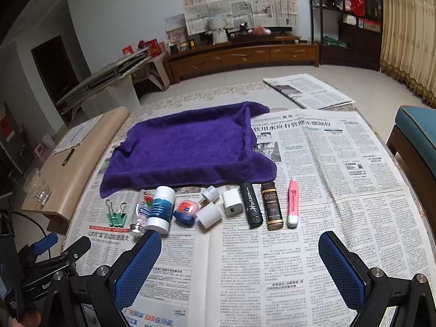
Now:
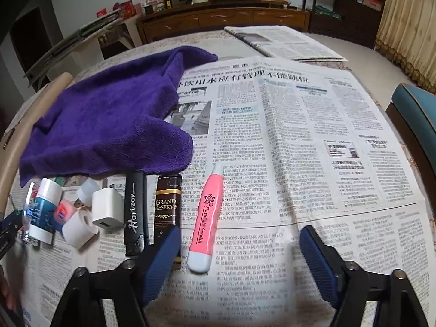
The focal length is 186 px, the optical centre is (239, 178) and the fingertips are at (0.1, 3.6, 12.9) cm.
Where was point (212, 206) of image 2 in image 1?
[296, 195]
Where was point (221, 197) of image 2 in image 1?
[298, 192]
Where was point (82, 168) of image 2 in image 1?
[197, 181]
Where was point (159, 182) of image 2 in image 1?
[262, 186]
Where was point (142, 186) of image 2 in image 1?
[252, 189]
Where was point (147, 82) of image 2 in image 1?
[225, 126]
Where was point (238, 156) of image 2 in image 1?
[301, 172]
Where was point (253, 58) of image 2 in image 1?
[294, 110]
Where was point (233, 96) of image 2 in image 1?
[289, 138]
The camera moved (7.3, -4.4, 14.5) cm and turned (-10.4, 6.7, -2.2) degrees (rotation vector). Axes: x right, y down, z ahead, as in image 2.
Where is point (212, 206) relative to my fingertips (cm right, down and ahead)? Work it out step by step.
Same point in image 1: (296, 195)
Lens distortion: too large to triangulate
Depth ~ 13.5 cm
Right of the camera = (x - centre x) * depth / focal length = (212 - 239) * 13.5 / 186 = -2.0 cm
Down from the camera = (y - centre y) * depth / focal length = (206 - 178) * 13.5 / 186 = 2.0 cm
From the fingertips = (right, down, depth) - fingertips = (-2.0, 2.0, 13.5) - (0.1, 3.6, 12.9) = (-2.1, -1.6, 0.6) cm
Between the fingers? maybe
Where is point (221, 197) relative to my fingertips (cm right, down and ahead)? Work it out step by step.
Same point in image 1: (298, 192)
Lens distortion: too large to triangulate
Depth ~ 14.3 cm
Right of the camera = (x - centre x) * depth / focal length = (221 - 239) * 14.3 / 186 = -1.4 cm
Down from the camera = (y - centre y) * depth / focal length = (197 - 178) * 14.3 / 186 = 1.5 cm
From the fingertips = (right, down, depth) - fingertips = (-1.4, 1.5, 14.3) - (0.1, 3.6, 12.9) = (-1.5, -2.1, 1.4) cm
Between the fingers? no
